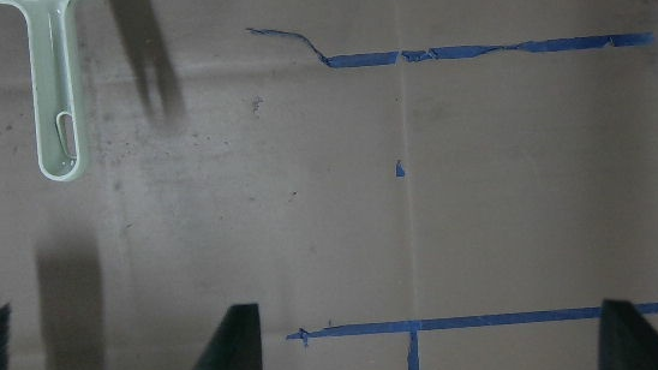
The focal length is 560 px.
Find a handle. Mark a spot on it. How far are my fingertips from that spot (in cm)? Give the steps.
Where the fingertips would meet: at (427, 315), depth: about 16.0 cm
Handle: at (57, 89), depth: about 39.1 cm
Ahead = object depth - fingertip depth = 39.1 - 16.0 = 23.1 cm
Right of the fingertips: about -24.3 cm
Down from the fingertips: about -7.5 cm
Distance = sqrt(ahead^2 + right^2 + down^2) = sqrt(23.1^2 + (-24.3)^2 + (-7.5)^2) = 34.4 cm
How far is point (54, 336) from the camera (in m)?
0.499
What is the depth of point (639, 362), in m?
0.123
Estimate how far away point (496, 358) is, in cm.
50.4
